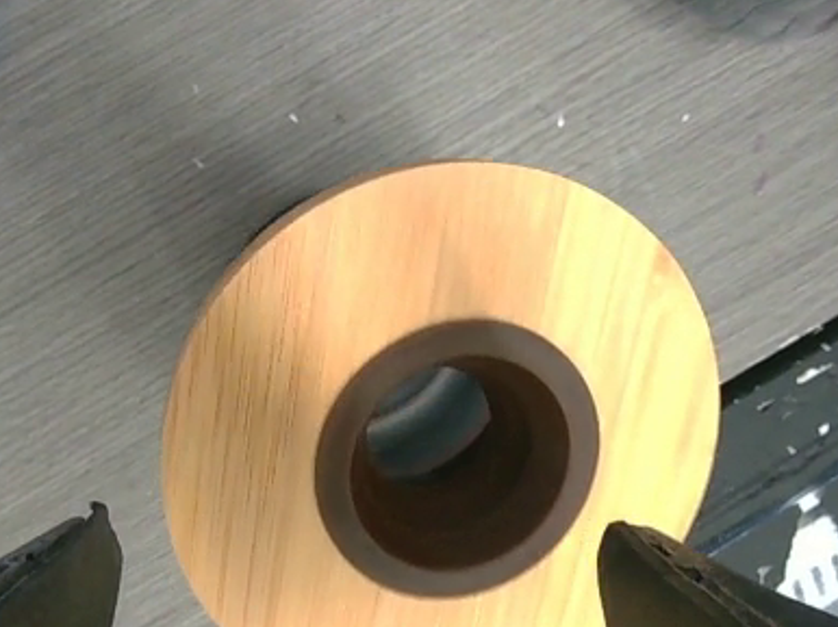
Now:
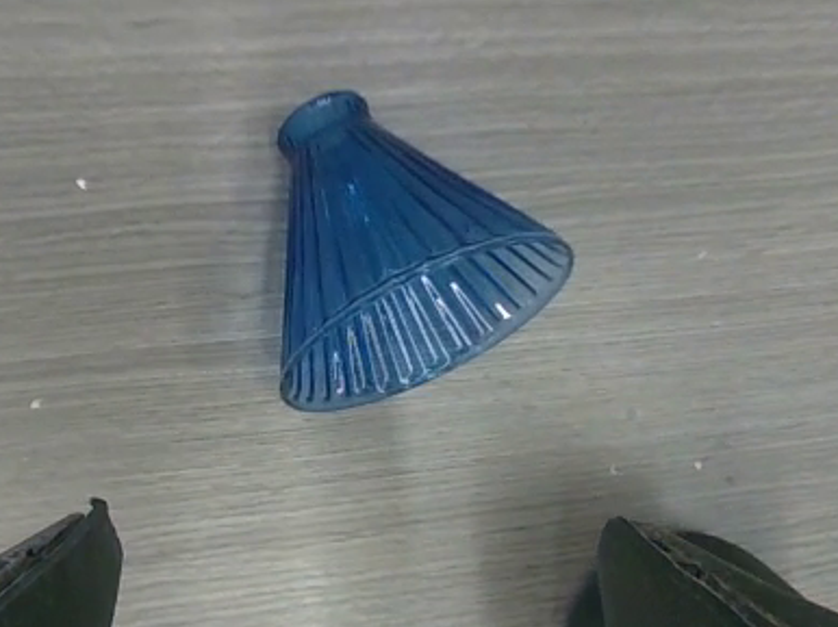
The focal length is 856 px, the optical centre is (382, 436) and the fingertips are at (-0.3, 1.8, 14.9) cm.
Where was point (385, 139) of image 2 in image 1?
out of view
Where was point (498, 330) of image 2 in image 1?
out of view
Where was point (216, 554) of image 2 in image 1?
out of view
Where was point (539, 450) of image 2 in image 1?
[105, 176]
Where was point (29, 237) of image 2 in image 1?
out of view
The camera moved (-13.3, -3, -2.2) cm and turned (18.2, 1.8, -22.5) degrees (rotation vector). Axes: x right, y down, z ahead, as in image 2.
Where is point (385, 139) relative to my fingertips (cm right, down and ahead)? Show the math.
Match in image 1: out of view, so can't triangulate
Depth ≈ 25.4 cm
Right of the camera = (x - centre x) * depth / focal length = (385 - 382) * 25.4 / 856 = 0.1 cm
Down from the camera = (y - centre y) * depth / focal length = (139 - 436) * 25.4 / 856 = -8.8 cm
From the fingertips = (right, down, depth) - fingertips = (0.1, -8.8, 25.4) - (-0.3, 1.8, 14.9) = (0.4, -10.6, 10.5) cm
Between the fingers? no
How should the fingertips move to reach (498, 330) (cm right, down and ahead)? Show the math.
Match in image 1: out of view, so can't triangulate
Depth ≈ 29.2 cm
Right of the camera = (x - centre x) * depth / focal length = (498 - 382) * 29.2 / 856 = 4.0 cm
Down from the camera = (y - centre y) * depth / focal length = (330 - 436) * 29.2 / 856 = -3.6 cm
From the fingertips = (right, down, depth) - fingertips = (4.0, -3.6, 29.2) - (-0.3, 1.8, 14.9) = (4.3, -5.4, 14.3) cm
Between the fingers? no
